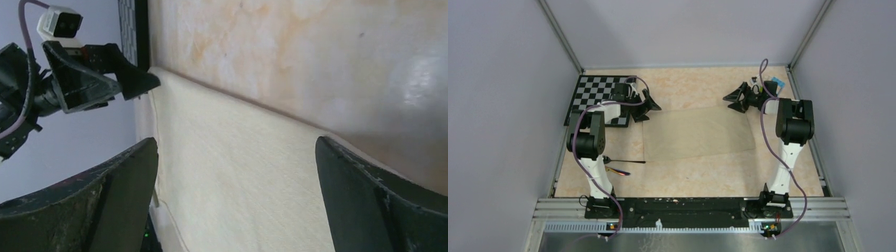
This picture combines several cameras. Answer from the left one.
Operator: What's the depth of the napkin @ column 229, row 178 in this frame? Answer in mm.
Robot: 269
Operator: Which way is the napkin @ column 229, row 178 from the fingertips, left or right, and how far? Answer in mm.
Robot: 11 to the left
